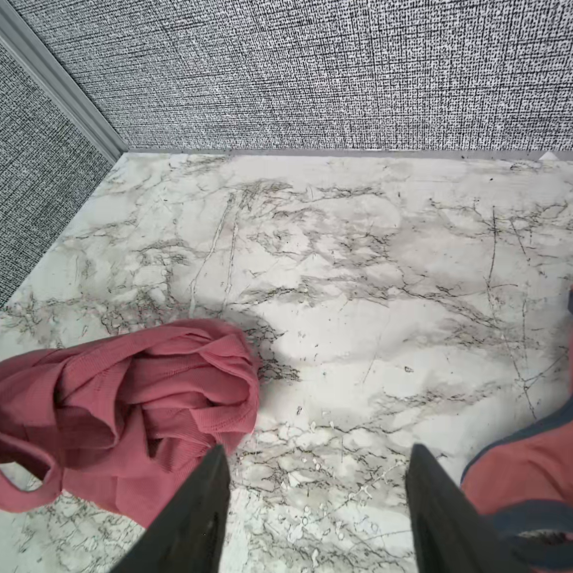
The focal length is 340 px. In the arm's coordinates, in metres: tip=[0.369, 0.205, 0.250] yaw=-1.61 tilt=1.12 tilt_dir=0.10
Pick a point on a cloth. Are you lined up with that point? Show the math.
Cloth: pixel (109, 414)
Going straight down, the gripper lands at: (393, 509)
Gap right in the image ≈ -0.218 m
Gap up in the image ≈ 0.062 m
Image right, in the arm's axes = (cos(yaw), sin(yaw)) = (cos(-1.61), sin(-1.61)) = (-0.039, -0.999)
Image up, in the arm's axes = (-sin(yaw), cos(yaw)) = (0.999, -0.039)
Move = gap right × image right + gap up × image up = -0.218 × (-0.039, -0.999) + 0.062 × (0.999, -0.039) = (0.070, 0.215) m
Target = tip + move = (0.369, 0.205) + (0.070, 0.215) = (0.439, 0.420) m
Length of the move = √(0.070² + 0.215²) = 0.226 m
Lined up (within 0.02 m)? 0.226 ≥ 0.02, so no
